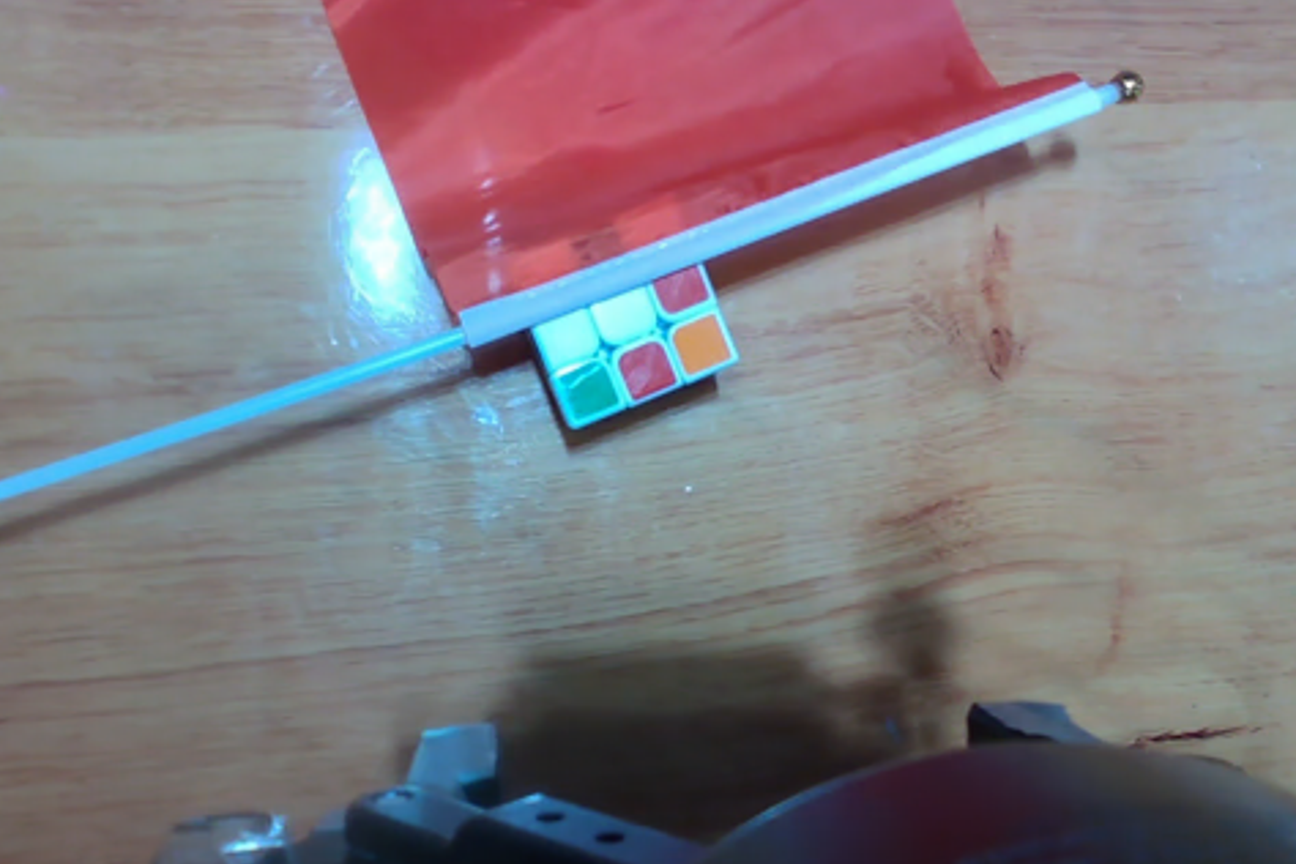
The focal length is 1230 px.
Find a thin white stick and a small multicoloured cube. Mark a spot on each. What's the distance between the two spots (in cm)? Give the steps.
Thin white stick: pixel (247, 411), depth ~ 36.7 cm
Small multicoloured cube: pixel (641, 345), depth ~ 36.9 cm
Offset across the image ~ 11.9 cm
Depth offset = 36.9 - 36.7 = 0.2 cm
Straight-line distance = sqrt(offset across the image**2 + depth offset**2) = sqrt(11.9**2 + 0.2**2) = 11.9 cm
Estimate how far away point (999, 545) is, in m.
0.426
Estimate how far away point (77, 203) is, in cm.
42.3
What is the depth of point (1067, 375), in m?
0.424
